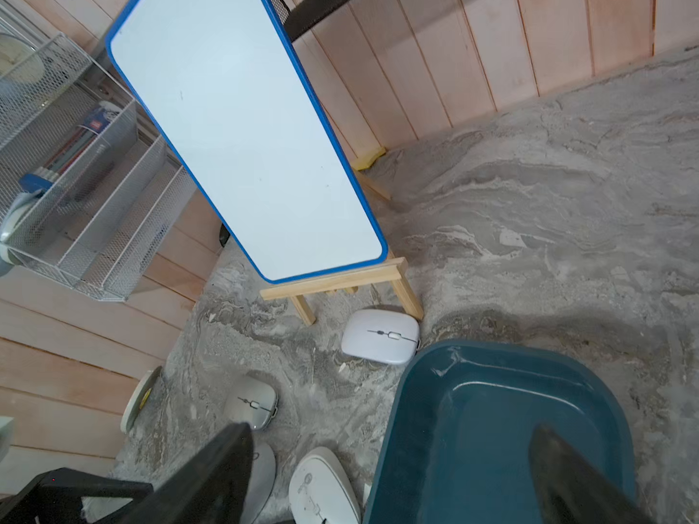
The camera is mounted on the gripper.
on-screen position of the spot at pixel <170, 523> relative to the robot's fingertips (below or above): Below.
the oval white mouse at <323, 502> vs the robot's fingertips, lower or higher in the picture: Lower.
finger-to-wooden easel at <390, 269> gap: 24.7 cm.
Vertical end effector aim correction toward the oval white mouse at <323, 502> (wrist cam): Down.
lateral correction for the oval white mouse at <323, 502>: Left.
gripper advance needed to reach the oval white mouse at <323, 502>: 12.2 cm.
